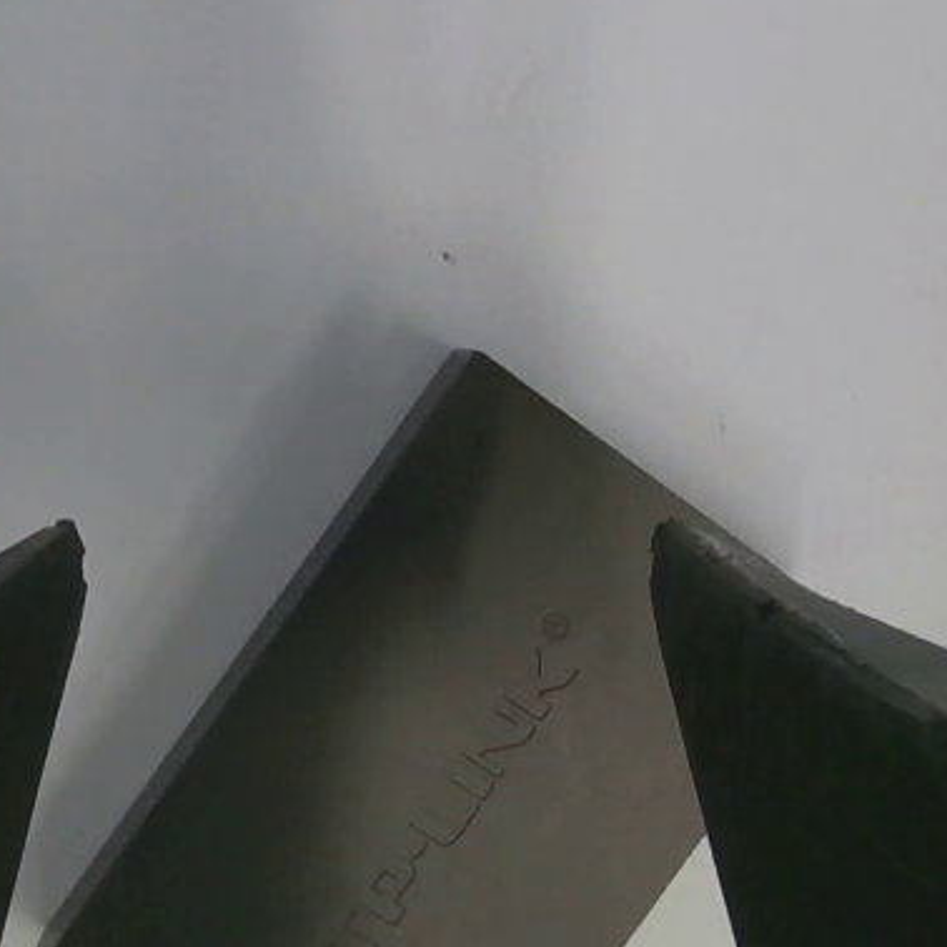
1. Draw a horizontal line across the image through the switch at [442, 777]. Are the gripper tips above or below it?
above
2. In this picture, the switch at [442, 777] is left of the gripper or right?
right
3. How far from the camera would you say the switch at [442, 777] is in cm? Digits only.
19.5
